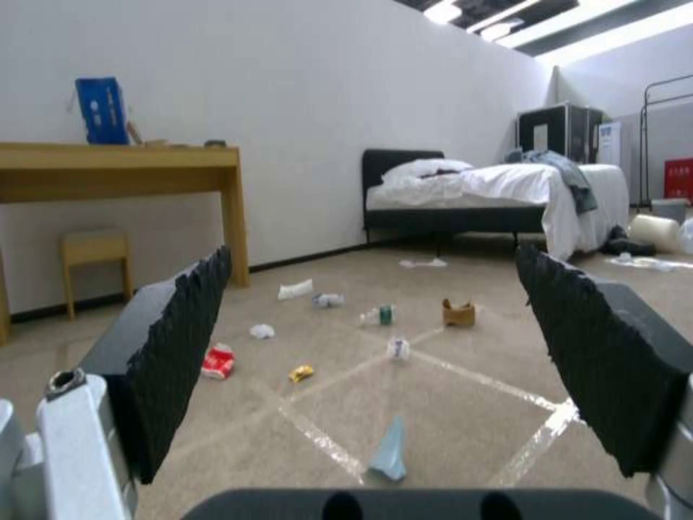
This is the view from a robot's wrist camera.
which is nearer, the surface at (545, 190) or the surface at (421, 475)
Answer:
surface at (421, 475)
The surface at (473, 428) and the surface at (157, 500): distance? In m, please. Round it.
Answer:
0.8
Give me the range from the camera to the surface at (157, 500). In m, please. Round it.
Answer:
0.8
is the camera less than 4 meters away from the surface at (201, 178)
Answer:
Yes.
